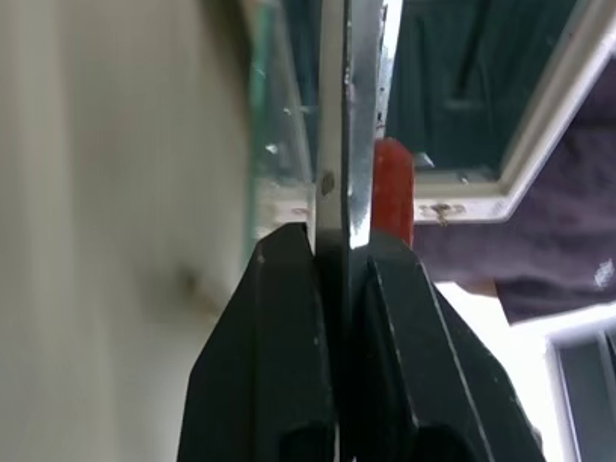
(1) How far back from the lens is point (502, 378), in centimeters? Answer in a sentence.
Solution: The depth of point (502, 378) is 6.4 cm.
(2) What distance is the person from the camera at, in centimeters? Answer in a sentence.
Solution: From the lens, the person is about 93.5 cm away.
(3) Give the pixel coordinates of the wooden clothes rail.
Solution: The camera can't see the wooden clothes rail from here.
